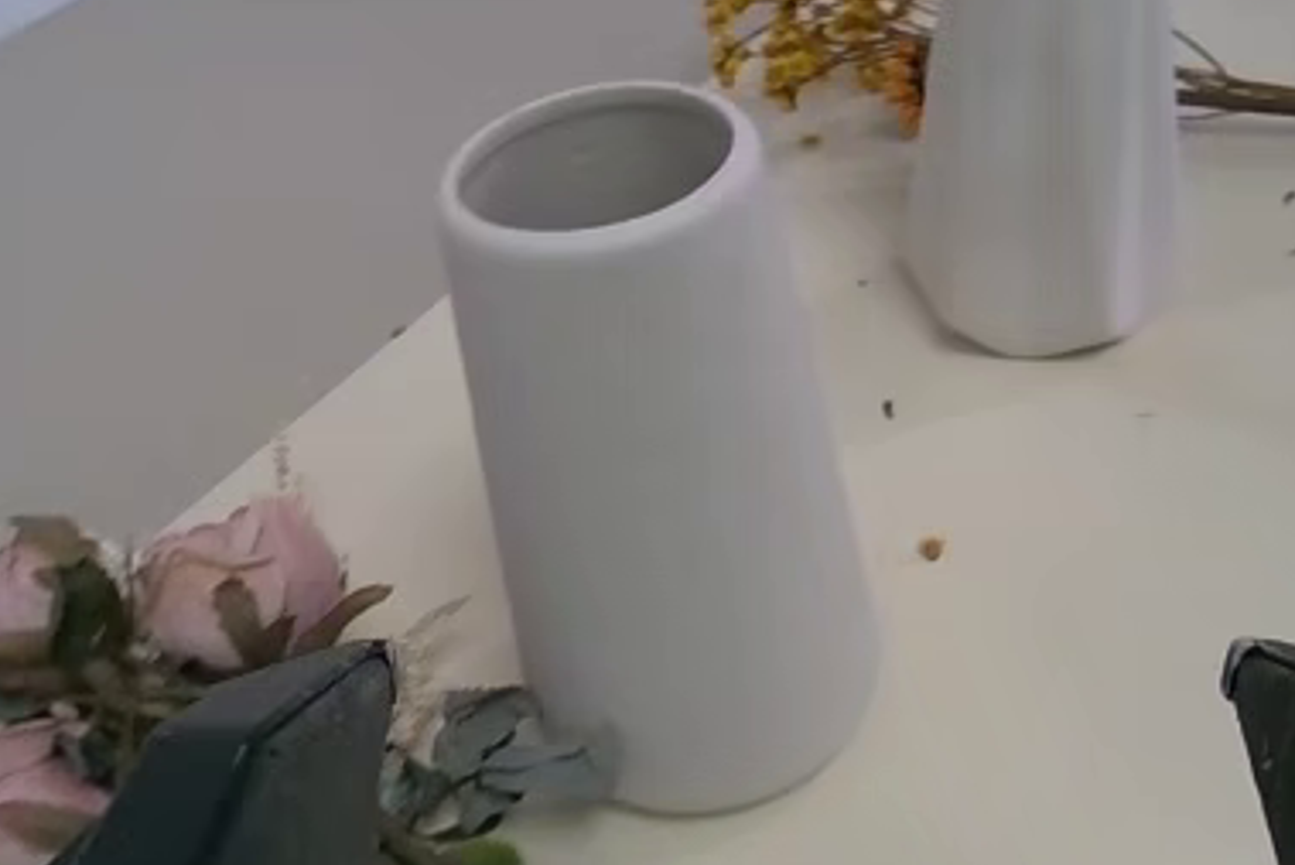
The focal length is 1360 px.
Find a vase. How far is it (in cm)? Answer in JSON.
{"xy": [1040, 196], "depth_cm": 34.3}
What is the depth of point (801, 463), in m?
0.250
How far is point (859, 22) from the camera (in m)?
0.456
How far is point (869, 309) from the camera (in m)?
0.405
